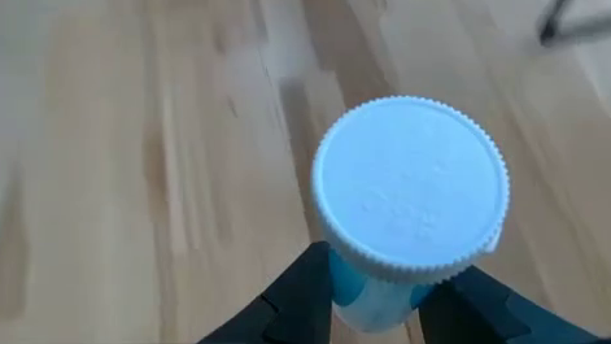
[request] Do you think the point at <0, 96> or the point at <51, 261> is closer to the camera?
[reply] point at <51, 261>
[request] What's the range from the camera to the point at <590, 299>, in inches?
[reply] 9.2
[request] Give the 3D distance separating the point at <0, 96> and the point at <116, 61>. I need it in inches.
[reply] 3.5
[request] depth of the point at <77, 68>
I need it in inches.
[reply] 13.5
[request] What distance is the point at <471, 307> from the camera at, in inches?
[reply] 2.6
